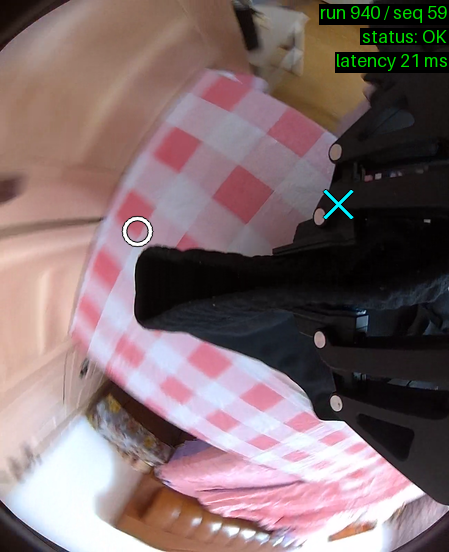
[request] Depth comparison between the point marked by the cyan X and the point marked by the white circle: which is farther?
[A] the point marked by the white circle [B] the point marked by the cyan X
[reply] A
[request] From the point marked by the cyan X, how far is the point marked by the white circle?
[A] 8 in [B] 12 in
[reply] B
